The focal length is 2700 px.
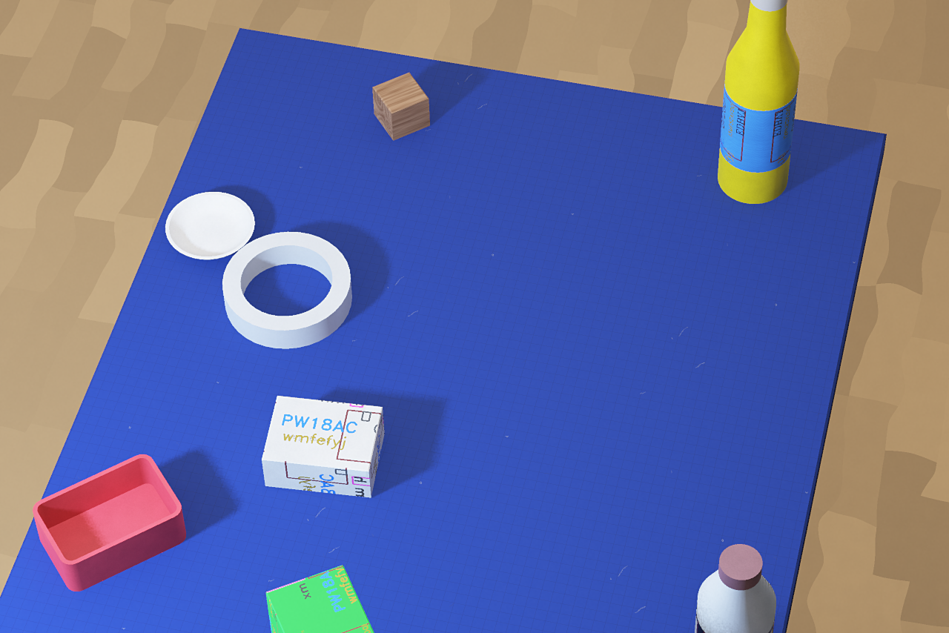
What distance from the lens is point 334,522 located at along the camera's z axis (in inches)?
82.47

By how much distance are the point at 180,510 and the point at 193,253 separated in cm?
28.3

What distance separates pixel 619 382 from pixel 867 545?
3.204 feet

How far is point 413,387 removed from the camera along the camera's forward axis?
7.141ft

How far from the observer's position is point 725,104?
7.314 ft

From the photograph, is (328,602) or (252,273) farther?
(252,273)

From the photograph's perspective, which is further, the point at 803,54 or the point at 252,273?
the point at 803,54

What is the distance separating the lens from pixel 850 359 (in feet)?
10.626

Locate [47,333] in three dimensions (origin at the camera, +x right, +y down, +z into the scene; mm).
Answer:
(-520, 20, 3289)

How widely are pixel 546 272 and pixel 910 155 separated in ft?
4.280

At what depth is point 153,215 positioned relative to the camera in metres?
3.405

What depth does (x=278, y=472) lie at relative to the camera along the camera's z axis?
6.889ft

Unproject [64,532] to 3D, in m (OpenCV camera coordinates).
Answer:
(-0.318, 0.168, 2.090)

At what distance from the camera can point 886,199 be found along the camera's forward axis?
11.148 ft

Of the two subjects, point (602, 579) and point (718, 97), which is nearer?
point (602, 579)

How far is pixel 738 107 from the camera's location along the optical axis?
2.211m

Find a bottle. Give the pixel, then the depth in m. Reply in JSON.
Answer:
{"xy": [736, 595], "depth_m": 1.879}

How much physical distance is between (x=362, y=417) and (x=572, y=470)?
0.558 feet
